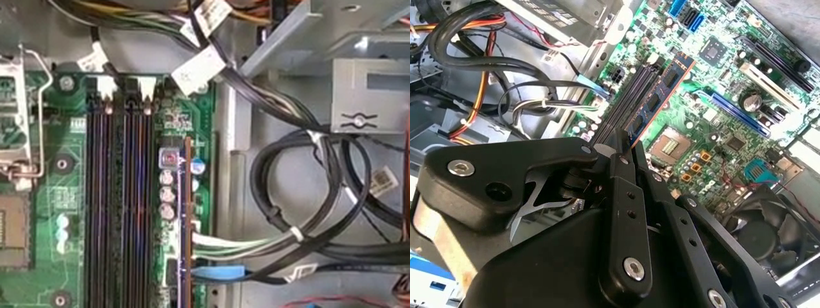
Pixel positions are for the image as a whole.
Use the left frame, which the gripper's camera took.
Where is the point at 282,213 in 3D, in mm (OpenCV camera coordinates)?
(43, 34, 316)

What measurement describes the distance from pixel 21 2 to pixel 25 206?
10.7 centimetres

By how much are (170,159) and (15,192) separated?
0.279 ft

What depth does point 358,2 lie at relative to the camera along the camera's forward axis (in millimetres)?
176

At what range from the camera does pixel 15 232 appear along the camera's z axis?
284 mm

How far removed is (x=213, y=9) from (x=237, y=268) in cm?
13.0

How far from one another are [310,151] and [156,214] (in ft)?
0.311

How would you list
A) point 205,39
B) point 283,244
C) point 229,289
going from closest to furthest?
point 283,244
point 205,39
point 229,289

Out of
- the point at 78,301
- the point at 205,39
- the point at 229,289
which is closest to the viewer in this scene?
the point at 205,39

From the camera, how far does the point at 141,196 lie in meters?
0.287

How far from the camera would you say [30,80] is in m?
0.278

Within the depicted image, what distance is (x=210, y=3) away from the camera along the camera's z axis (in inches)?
10.56

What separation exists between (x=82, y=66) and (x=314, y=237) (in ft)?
0.499

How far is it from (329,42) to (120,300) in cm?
16.5

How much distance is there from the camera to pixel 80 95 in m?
0.290

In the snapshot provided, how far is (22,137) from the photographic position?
11.31 inches

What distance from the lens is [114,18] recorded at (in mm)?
290

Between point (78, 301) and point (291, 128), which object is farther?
point (291, 128)

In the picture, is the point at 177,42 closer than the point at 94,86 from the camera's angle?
No

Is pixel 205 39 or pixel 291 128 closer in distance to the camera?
pixel 205 39

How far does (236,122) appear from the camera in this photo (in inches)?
11.97

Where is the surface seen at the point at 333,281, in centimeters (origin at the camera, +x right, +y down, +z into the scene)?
(7.3, 7.3, 31.5)

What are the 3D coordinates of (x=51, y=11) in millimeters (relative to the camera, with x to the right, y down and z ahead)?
(-85, -79, 301)
